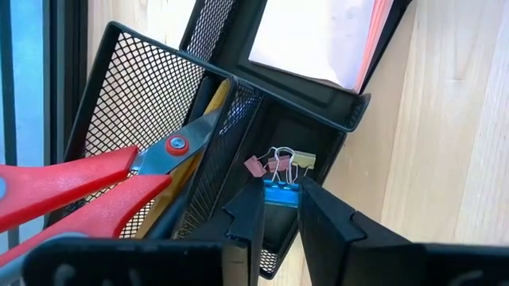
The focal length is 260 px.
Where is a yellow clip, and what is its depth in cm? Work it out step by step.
Position in the image: (305, 159)
Opposite edges: (293, 158), (314, 162)
Size in the image = sqrt((314 - 293)**2 + (162 - 158)**2) = 21 px
True size ~ 1.4 cm
Depth = focal length * true size / size in the image = 260 * 1.4 / 21 = 17.3 cm
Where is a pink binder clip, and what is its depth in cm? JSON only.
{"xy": [253, 165], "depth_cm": 17.5}
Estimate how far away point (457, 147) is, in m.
0.155
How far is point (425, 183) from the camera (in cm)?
15.9
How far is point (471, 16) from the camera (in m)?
0.151
